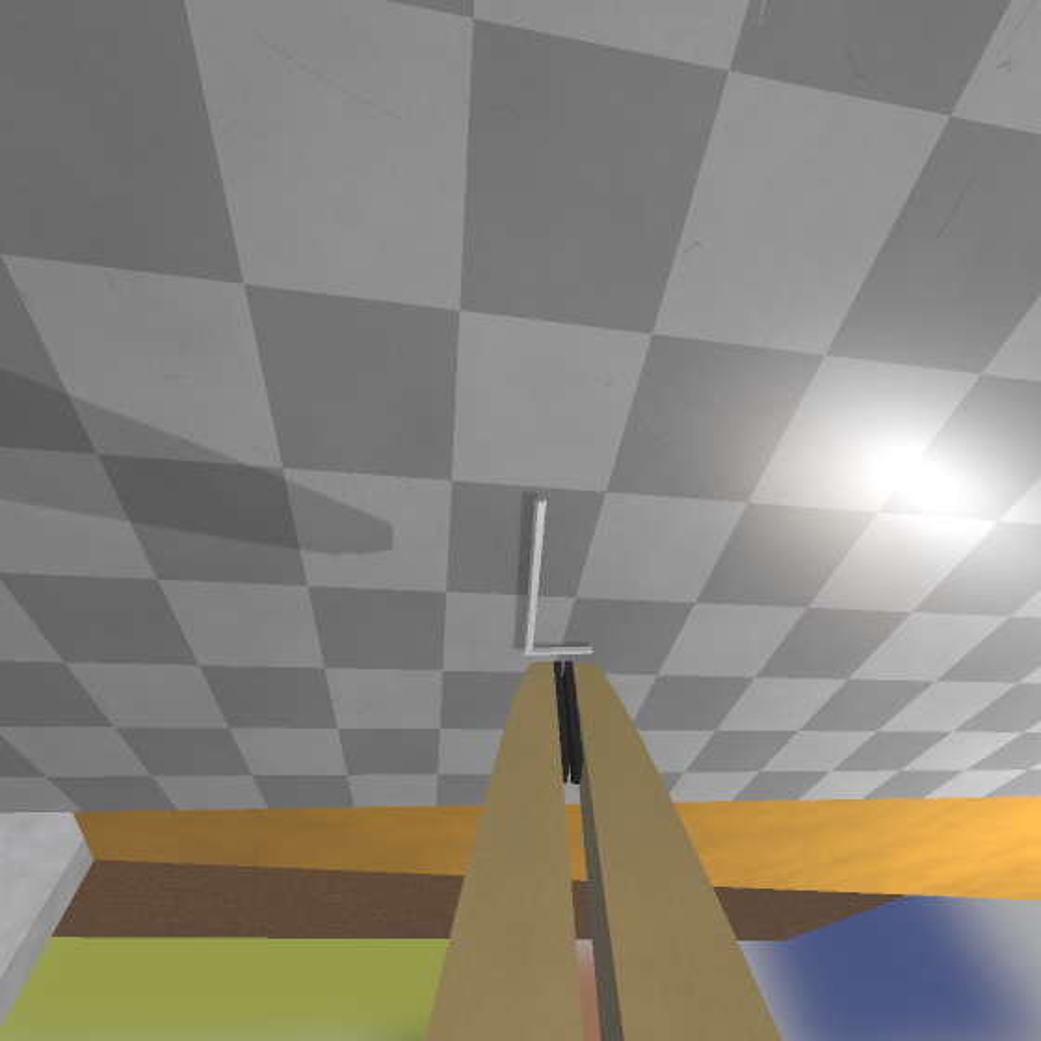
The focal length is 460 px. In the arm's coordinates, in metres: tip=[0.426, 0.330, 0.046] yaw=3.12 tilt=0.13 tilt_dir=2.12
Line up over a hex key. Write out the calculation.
Hex key: at (534, 588)
Where the gripper would land: (548, 583)
Gap right in the picture ≈ -0.004 m
Gap up in the picture ≈ 0.001 m
Picture right, in the arm's axes = (cos(yaw), sin(yaw)) = (cos(3.12), sin(3.12)) = (-1.000, 0.022)
Picture up, in the arm's axes = (-sin(yaw), cos(yaw)) = (-0.022, -1.000)
Move = gap right · picture right + gap up · picture up = -0.004 · (-1.000, 0.022) + 0.001 · (-0.022, -1.000) = (0.004, -0.001) m
Goal = tip + move = (0.426, 0.330) + (0.004, -0.001) = (0.430, 0.329) m
Distance to move = √(0.004² + (-0.001)²) = 0.004 m
Already lined up (within 0.02 m)? 0.004 < 0.02, so yes
